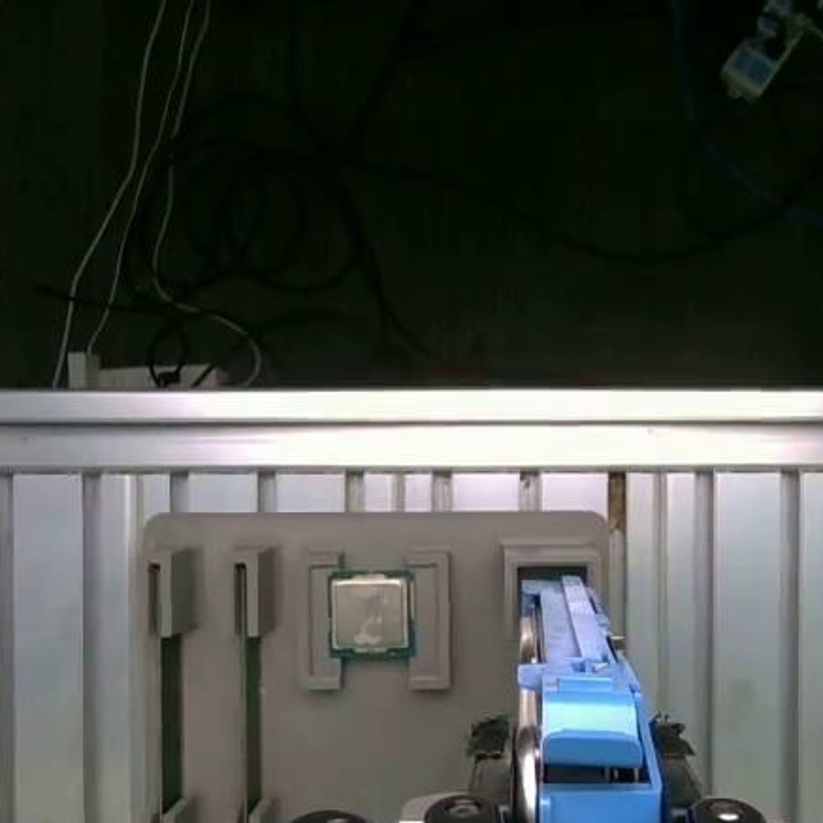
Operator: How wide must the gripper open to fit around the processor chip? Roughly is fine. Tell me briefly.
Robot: 4 cm, roughly.
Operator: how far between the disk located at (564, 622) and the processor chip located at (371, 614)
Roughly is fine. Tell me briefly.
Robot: About 14 cm, straight-line.
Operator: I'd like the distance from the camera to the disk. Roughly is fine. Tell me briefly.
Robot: About 20 cm from the camera.
